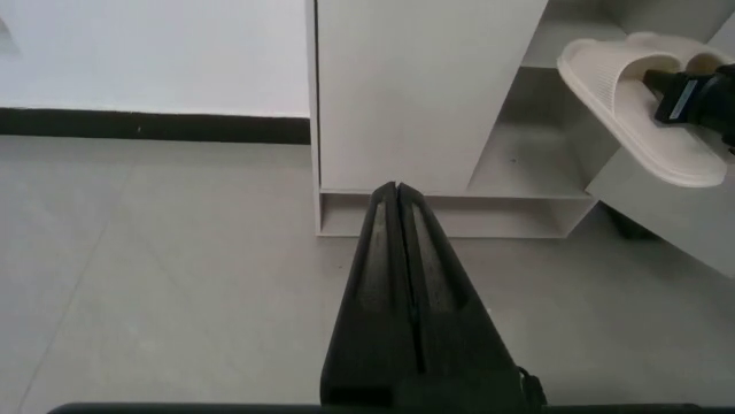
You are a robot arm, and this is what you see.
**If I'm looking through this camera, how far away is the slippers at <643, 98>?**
35.5 centimeters

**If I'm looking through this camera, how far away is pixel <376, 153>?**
52.6 centimeters

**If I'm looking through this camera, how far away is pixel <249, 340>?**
56.9 centimeters

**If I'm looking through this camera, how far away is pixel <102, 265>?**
62.2 centimeters

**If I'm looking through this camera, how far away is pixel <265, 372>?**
54.7 centimeters

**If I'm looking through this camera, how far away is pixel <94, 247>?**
63.9 centimeters

